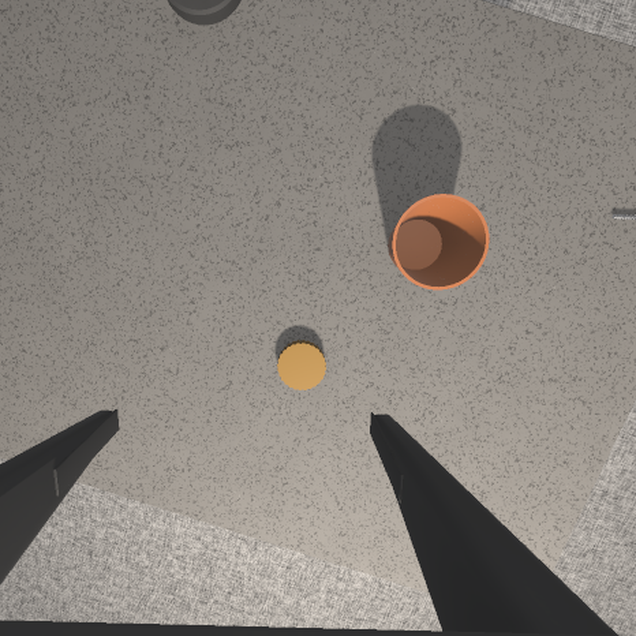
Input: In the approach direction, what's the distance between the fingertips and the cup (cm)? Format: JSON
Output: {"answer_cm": 30.3}
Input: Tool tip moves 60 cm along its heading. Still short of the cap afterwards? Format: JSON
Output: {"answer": false}
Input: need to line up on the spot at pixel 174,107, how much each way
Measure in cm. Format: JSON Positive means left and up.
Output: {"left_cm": 11.3, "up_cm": 21.0}
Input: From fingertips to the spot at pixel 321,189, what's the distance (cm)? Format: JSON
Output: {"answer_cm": 33.9}
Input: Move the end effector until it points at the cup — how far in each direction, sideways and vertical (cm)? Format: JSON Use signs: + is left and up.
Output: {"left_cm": -18.4, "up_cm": 6.2}
